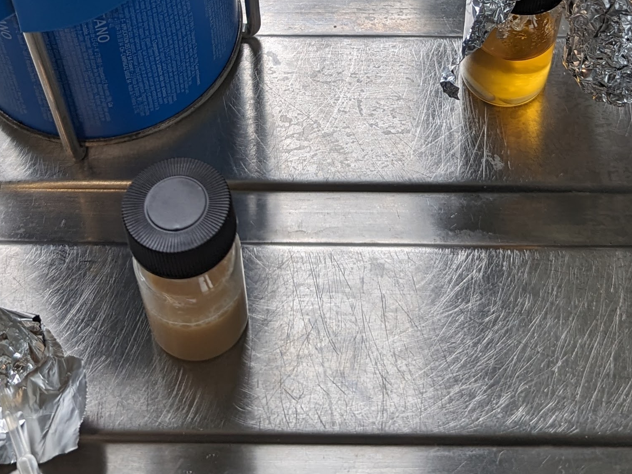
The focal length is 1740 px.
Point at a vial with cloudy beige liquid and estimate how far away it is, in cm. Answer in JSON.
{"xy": [187, 256], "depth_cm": 44.7}
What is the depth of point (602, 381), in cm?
49.0
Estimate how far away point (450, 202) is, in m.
0.525
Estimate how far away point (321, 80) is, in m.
0.552
